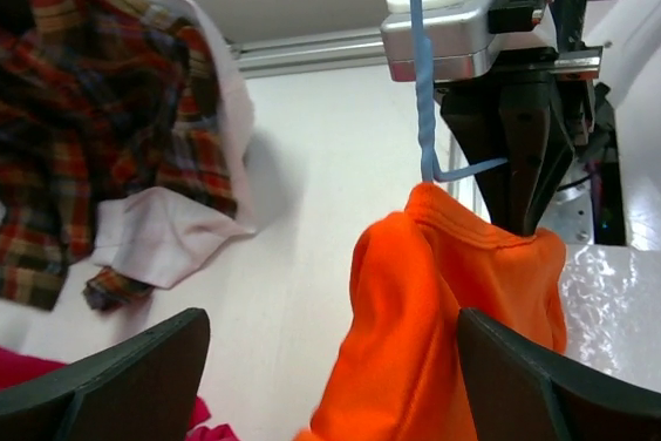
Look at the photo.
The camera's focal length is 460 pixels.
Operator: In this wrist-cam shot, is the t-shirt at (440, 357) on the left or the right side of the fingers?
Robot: Right
